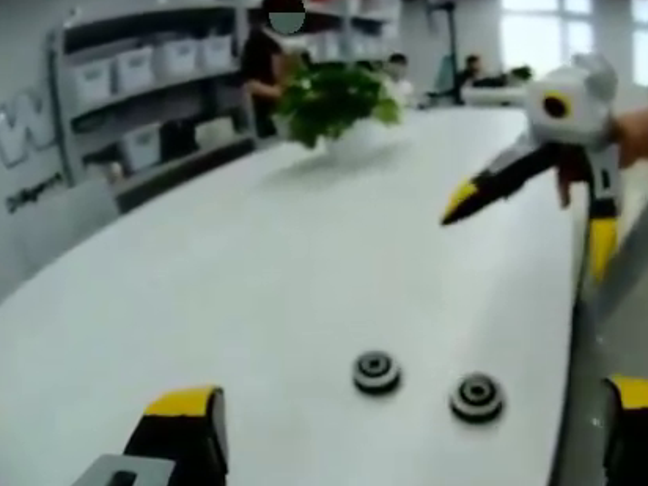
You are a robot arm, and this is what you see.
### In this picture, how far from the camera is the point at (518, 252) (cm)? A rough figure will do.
40

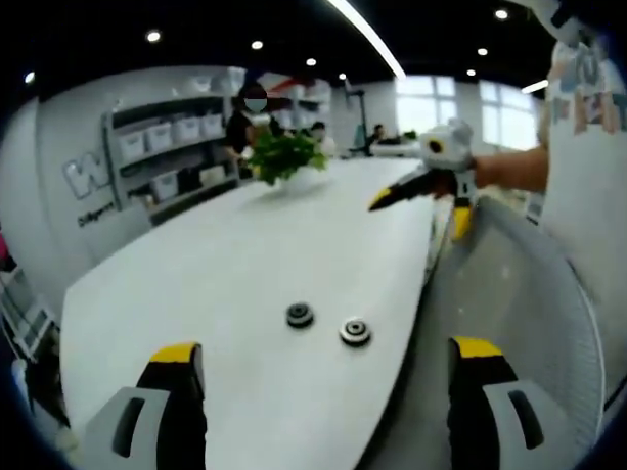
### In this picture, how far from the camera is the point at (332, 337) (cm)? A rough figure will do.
28

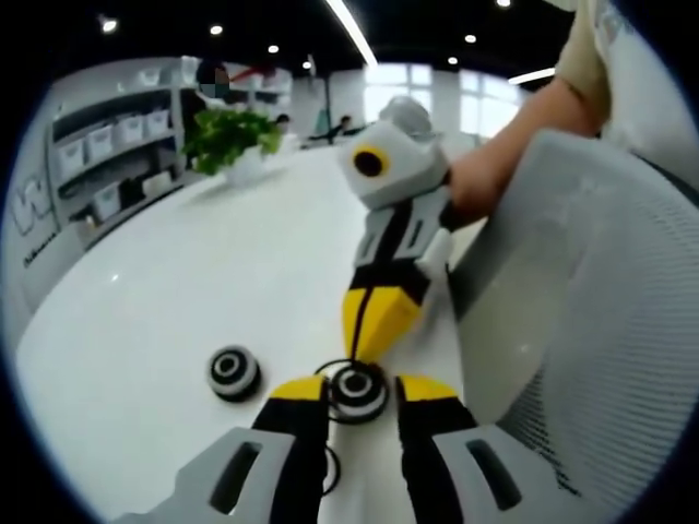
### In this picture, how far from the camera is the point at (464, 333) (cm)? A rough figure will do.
21

